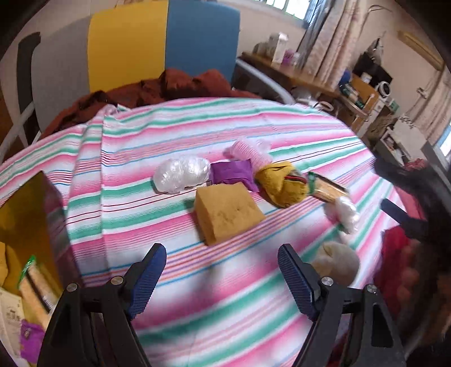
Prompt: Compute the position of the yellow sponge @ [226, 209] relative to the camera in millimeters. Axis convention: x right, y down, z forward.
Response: (5, 13, 186)

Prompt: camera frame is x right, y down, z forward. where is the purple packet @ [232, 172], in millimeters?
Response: (14, -32, 223)

